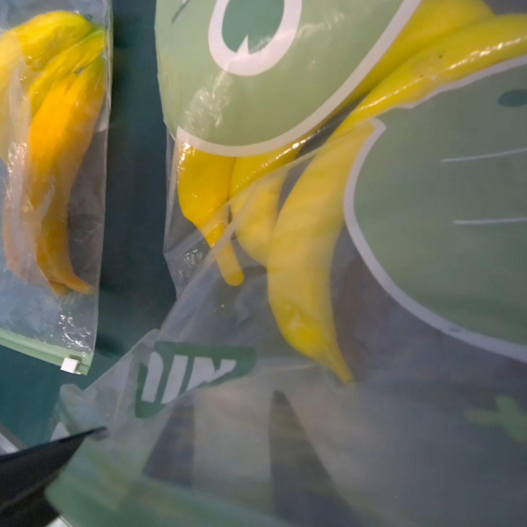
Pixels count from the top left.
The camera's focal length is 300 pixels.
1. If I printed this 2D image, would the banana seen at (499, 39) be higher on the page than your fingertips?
yes
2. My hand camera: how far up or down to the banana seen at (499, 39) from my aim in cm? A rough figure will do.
10 up
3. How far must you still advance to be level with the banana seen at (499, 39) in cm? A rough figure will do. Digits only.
7
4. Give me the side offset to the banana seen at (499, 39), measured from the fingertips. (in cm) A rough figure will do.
10 right
